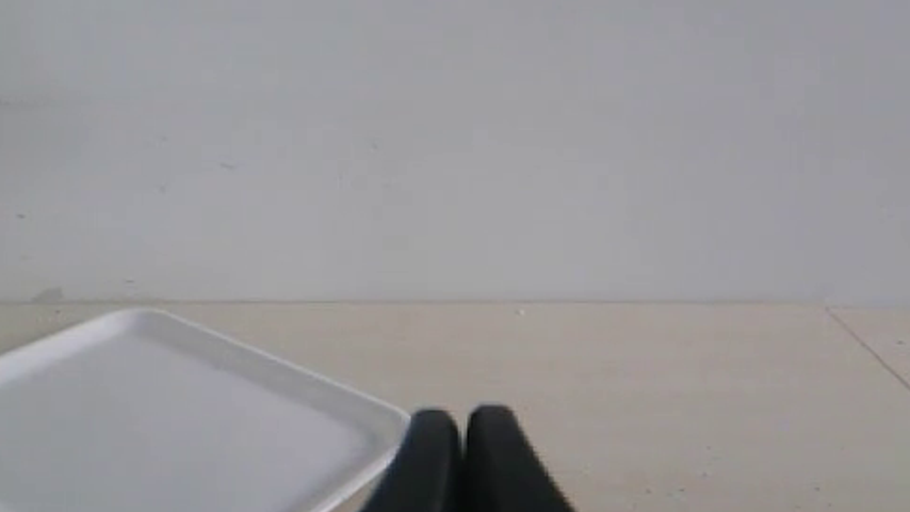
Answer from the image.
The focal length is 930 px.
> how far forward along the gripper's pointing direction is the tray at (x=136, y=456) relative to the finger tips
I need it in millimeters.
about 331 mm
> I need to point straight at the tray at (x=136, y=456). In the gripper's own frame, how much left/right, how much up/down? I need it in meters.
left by 0.175 m; down by 0.222 m
